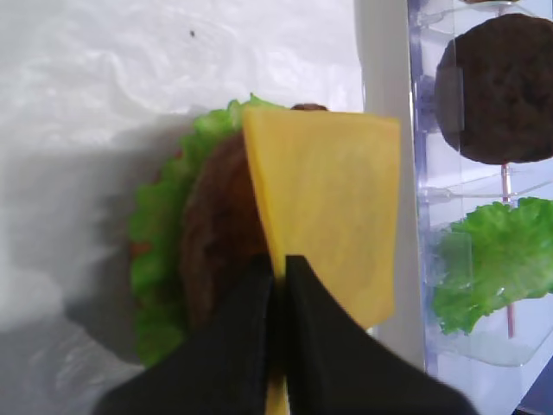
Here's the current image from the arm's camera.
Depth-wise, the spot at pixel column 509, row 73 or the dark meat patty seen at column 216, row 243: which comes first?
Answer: dark meat patty seen at column 216, row 243
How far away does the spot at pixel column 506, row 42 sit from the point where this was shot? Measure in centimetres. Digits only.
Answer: 25.3
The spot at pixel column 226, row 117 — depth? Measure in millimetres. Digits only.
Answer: 140
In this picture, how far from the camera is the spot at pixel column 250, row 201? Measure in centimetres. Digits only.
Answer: 12.3
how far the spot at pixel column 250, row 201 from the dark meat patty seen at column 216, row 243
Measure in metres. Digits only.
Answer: 0.016
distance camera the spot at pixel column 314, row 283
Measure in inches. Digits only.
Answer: 3.9
